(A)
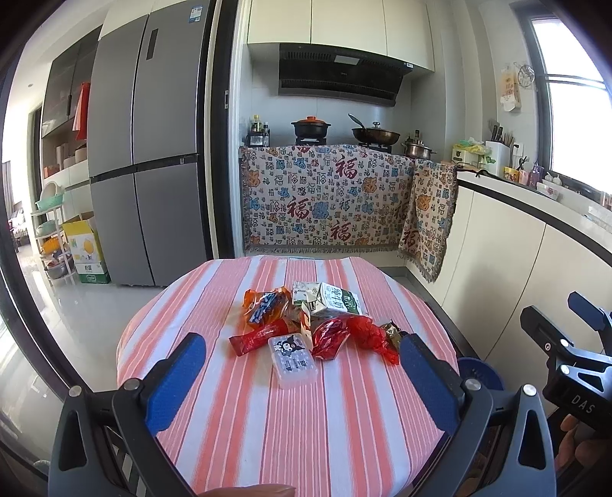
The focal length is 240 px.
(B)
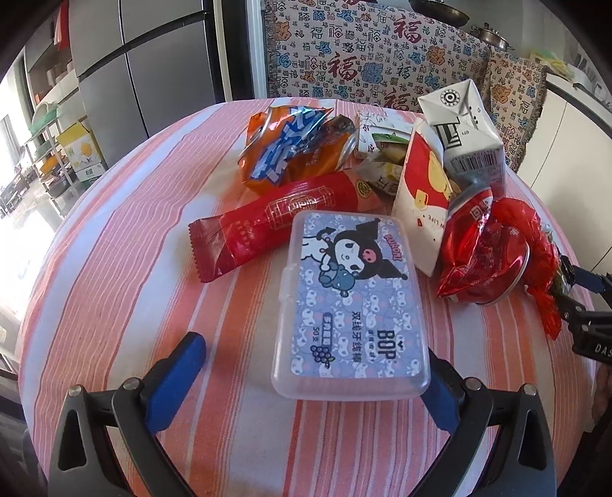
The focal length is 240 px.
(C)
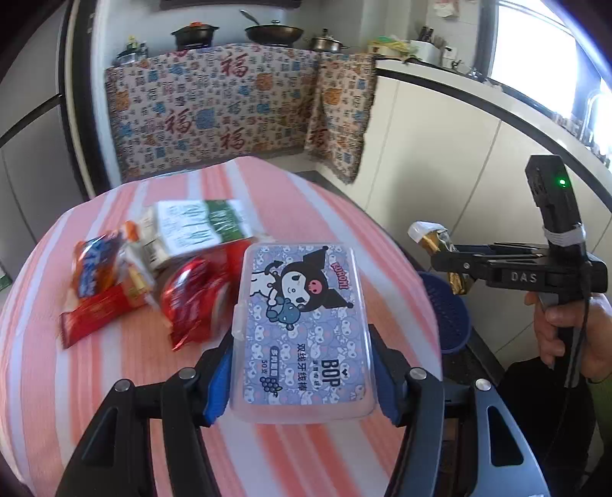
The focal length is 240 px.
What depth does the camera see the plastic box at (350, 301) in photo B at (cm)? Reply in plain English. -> Looks like 8.4 cm.
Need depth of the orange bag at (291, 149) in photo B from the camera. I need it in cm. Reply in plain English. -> Looks like 14.1 cm.
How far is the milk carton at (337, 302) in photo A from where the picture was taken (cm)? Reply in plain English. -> About 39.5 cm from the camera.
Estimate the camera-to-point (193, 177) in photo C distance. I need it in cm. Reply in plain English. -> That's 40.2 cm.
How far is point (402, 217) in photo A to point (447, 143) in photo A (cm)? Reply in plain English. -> Roughly 63.6 cm in a straight line.
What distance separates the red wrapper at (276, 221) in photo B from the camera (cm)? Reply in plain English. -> Roughly 12.7 cm from the viewpoint.
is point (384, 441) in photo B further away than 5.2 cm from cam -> Yes
